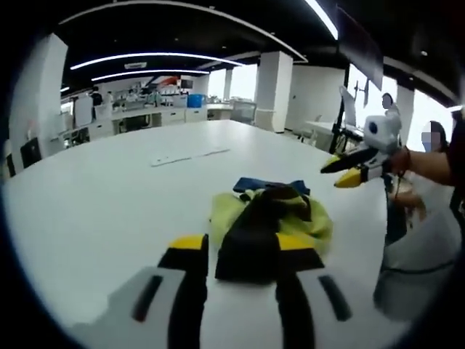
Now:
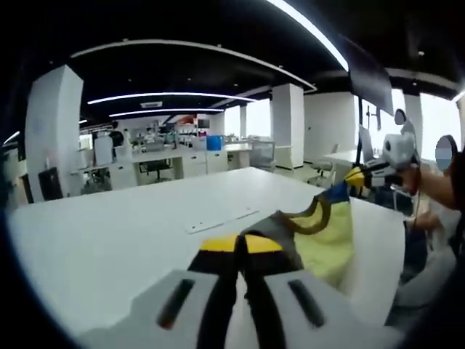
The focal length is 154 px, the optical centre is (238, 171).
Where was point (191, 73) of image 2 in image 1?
[179, 34]
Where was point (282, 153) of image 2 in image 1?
[264, 116]
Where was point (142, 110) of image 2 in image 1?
[126, 71]
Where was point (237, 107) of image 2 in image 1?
[223, 71]
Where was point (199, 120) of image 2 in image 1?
[182, 80]
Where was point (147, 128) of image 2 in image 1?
[129, 90]
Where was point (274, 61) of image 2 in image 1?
[266, 27]
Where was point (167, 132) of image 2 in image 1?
[149, 93]
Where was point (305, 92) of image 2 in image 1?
[295, 62]
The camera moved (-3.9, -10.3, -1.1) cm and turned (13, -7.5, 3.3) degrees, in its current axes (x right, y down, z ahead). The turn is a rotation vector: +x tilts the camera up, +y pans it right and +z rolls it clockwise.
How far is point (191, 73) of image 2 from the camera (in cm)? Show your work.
Match in image 1: (179, 34)
Lens distortion: too large to triangulate
Depth by eye ≈ 332.0 cm
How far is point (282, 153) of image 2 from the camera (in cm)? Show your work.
Match in image 1: (264, 116)
Lens distortion: small
Without the rotation = (264, 116) rotated by (-13, 7.5, -3.3) degrees = (281, 150)
Shift in y = 150 - 153 = -3 px, too small to triangulate
Depth by eye ≈ 395.2 cm
